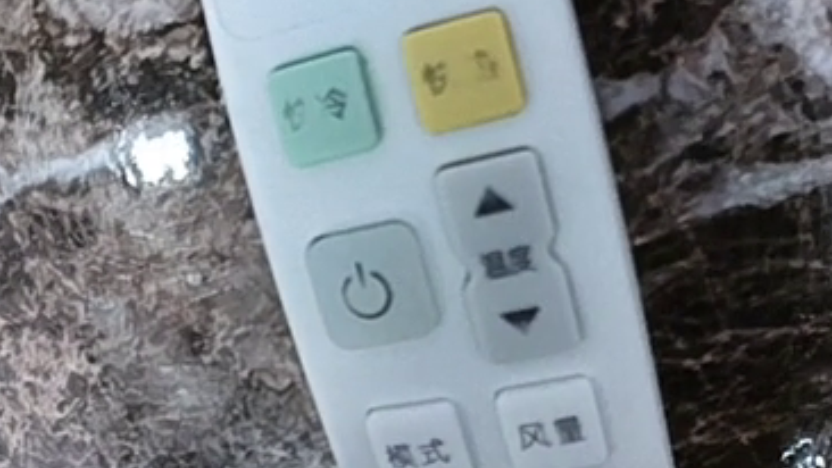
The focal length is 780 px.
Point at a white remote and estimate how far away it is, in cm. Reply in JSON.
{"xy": [394, 37], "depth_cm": 7.1}
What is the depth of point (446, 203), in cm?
7.2
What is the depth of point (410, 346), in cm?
7.5
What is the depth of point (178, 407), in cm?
10.2
